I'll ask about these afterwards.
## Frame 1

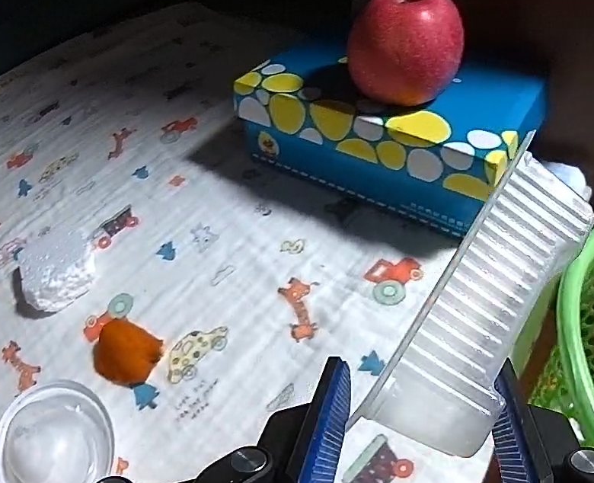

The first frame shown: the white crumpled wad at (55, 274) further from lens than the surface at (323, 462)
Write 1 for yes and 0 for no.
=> 1
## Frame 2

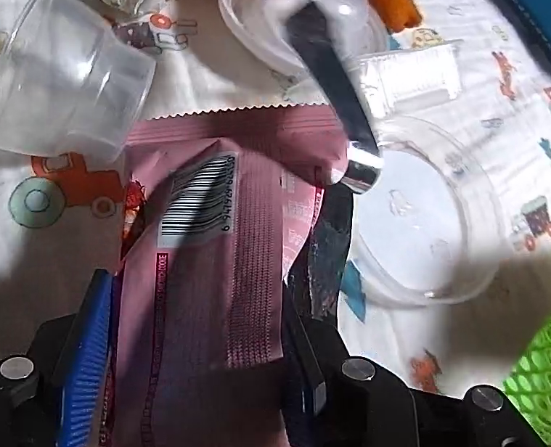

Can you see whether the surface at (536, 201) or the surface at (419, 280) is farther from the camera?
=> The surface at (536, 201).
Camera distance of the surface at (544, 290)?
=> 24.0 centimetres.
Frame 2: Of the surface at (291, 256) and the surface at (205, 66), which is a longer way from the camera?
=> The surface at (205, 66).
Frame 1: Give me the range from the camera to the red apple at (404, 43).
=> 27.8 centimetres.
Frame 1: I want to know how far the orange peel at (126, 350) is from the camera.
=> 28.2 centimetres.
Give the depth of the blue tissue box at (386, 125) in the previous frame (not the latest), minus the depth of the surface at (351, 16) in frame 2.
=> 10.7 centimetres.
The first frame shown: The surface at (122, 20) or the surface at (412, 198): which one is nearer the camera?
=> The surface at (412, 198).
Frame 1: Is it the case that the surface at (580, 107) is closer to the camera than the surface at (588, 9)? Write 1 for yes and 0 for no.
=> 0
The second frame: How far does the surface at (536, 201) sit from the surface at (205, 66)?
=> 22.6 centimetres.
